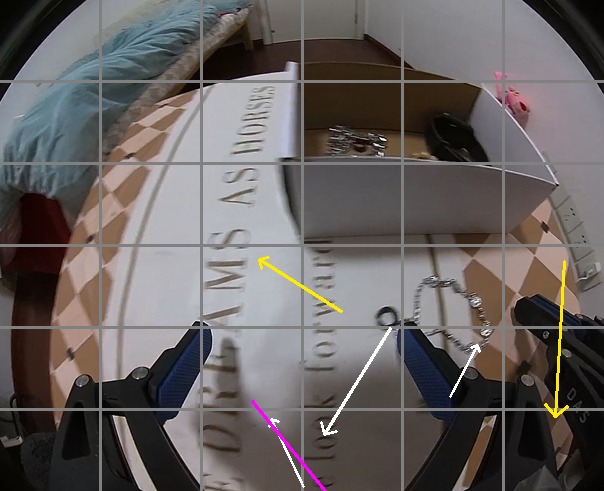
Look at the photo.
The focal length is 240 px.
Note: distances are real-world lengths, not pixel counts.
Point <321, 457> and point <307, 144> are 22.9 centimeters apart.
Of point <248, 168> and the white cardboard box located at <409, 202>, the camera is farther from point <248, 168>.
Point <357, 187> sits 10.5 centimeters from the camera.
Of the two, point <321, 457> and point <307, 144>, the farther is point <307, 144>.
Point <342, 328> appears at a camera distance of 12.7 centimeters.
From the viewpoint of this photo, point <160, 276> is 14.9 centimeters away.
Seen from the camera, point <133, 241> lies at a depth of 16.5 centimeters.
